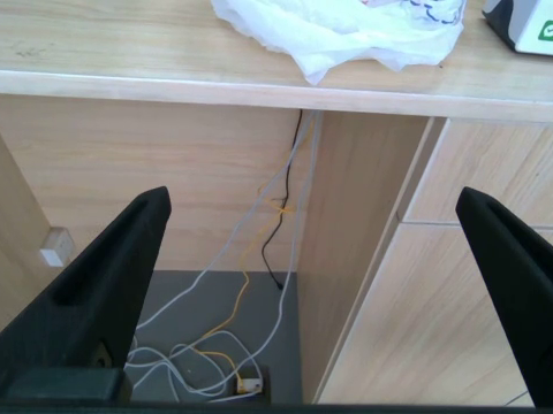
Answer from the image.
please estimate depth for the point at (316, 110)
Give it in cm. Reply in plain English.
Looking through the camera, the point at (316, 110) is about 80.5 cm away.
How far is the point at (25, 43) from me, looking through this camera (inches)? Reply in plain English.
The point at (25, 43) appears at a camera distance of 12.5 in.
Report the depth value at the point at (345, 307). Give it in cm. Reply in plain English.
The point at (345, 307) appears at a camera distance of 59.8 cm.
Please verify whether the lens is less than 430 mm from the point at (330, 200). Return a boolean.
False
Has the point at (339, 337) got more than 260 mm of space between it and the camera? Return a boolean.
True
